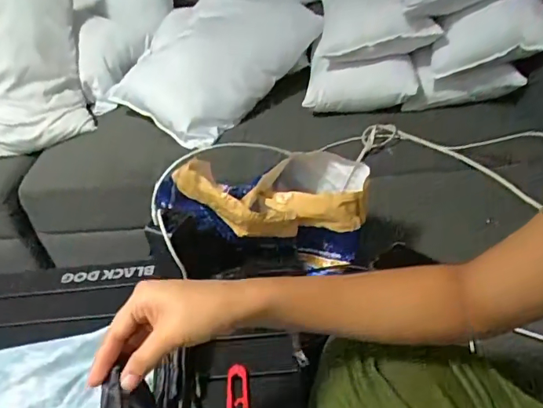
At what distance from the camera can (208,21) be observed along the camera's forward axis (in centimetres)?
109.1

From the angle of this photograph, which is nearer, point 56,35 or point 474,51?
point 474,51

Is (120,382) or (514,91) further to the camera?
(514,91)

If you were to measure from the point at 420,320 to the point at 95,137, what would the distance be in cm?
102.8

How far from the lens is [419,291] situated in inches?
16.48

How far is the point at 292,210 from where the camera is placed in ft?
2.297

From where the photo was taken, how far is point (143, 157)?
1.189 metres

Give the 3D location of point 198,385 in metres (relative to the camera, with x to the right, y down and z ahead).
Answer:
(-0.089, 0.222, 0.603)

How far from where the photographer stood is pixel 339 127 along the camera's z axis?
121.4cm

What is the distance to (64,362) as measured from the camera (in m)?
0.614

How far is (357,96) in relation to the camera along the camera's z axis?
115.6 centimetres

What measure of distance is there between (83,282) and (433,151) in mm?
704

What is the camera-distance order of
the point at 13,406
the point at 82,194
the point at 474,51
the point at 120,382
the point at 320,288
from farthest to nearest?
the point at 82,194, the point at 474,51, the point at 13,406, the point at 320,288, the point at 120,382

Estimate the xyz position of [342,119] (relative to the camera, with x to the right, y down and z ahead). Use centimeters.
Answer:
(17.3, -20.5, 119.9)

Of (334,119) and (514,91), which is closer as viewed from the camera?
(514,91)

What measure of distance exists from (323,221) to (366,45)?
0.516m

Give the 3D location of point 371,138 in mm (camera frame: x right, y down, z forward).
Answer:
(214, -140, 1053)

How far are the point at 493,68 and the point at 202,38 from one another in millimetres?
633

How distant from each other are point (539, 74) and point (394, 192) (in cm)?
41.4

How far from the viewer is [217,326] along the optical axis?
0.389 meters

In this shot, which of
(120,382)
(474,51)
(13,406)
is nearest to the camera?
(120,382)

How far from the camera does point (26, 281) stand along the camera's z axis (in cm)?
77.2

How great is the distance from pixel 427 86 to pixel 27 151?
0.970 metres
